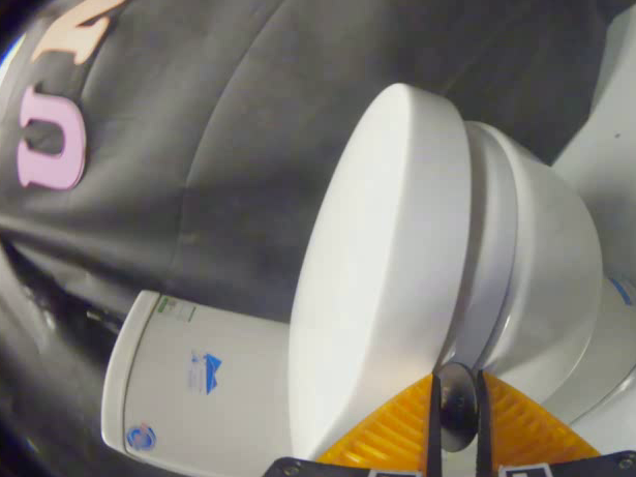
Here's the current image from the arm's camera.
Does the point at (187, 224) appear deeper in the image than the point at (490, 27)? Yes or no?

Yes.

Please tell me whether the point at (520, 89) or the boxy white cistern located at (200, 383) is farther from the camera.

point at (520, 89)

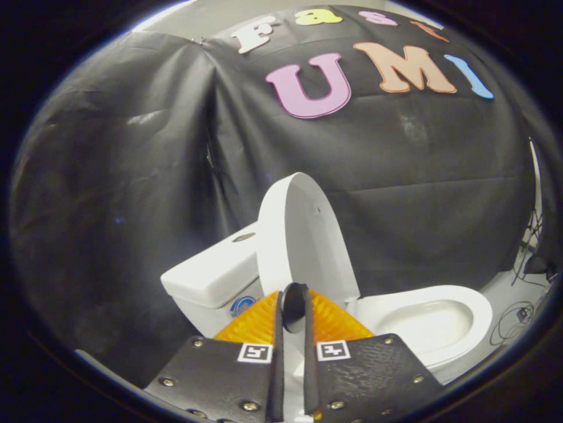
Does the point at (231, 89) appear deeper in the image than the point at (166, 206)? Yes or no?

Yes.

